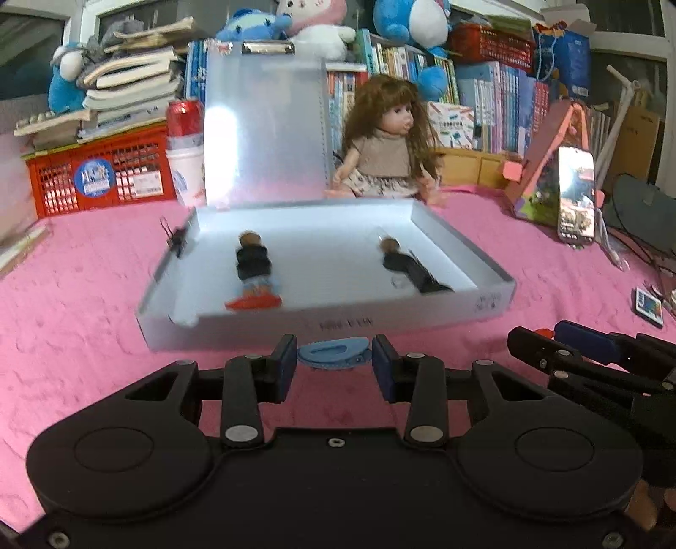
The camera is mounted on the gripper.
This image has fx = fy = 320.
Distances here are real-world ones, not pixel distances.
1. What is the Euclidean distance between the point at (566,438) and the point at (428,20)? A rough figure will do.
approximately 76cm
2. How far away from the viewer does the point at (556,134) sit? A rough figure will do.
approximately 41cm
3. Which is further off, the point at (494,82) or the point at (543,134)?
the point at (494,82)
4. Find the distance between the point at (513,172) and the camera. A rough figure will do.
approximately 51cm
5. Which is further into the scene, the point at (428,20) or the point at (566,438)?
the point at (428,20)
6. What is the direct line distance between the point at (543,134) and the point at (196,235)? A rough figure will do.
approximately 62cm
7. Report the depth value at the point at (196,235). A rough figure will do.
approximately 36cm
